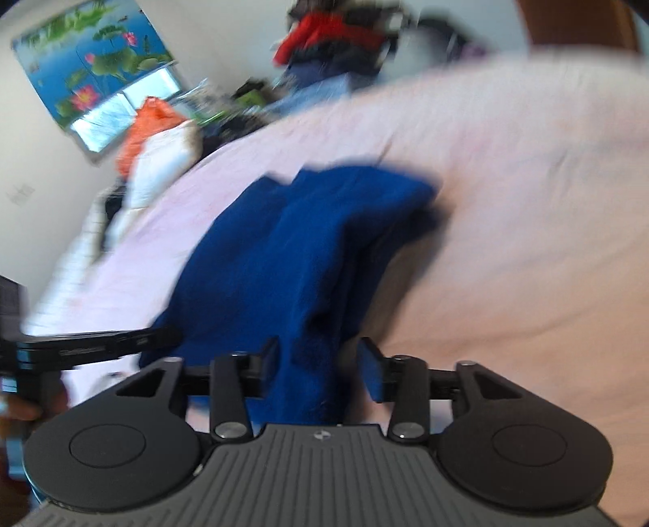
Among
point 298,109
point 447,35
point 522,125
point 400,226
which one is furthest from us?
point 447,35

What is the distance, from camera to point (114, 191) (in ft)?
3.24

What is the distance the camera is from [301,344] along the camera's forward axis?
5.91 inches

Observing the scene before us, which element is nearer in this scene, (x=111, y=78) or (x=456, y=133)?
(x=456, y=133)

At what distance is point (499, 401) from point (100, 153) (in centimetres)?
257.4

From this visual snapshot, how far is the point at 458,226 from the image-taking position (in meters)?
0.21

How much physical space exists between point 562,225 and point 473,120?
218mm

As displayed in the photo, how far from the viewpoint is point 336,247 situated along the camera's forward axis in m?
0.17

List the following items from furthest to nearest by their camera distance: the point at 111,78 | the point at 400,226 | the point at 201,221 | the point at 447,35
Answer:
the point at 111,78 > the point at 447,35 > the point at 201,221 > the point at 400,226

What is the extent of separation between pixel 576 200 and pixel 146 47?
3.05 m

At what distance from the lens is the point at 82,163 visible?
5.300ft

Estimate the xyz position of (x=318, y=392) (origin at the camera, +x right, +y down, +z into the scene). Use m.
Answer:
(-0.002, 0.060, 0.142)

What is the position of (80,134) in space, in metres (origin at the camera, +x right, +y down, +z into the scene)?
(-1.830, -1.032, 1.555)

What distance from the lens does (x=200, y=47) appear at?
2.19m

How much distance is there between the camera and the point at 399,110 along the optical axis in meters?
0.43

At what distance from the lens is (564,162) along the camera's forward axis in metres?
0.19

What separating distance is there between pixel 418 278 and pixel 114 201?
3.959 feet

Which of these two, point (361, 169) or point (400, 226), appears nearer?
point (400, 226)

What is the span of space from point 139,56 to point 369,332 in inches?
115.43

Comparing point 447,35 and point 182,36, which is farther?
point 182,36

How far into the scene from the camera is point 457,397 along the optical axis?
0.251ft

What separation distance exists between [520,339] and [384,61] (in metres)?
1.87

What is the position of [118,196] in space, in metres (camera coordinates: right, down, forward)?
(-0.798, -0.295, 0.966)
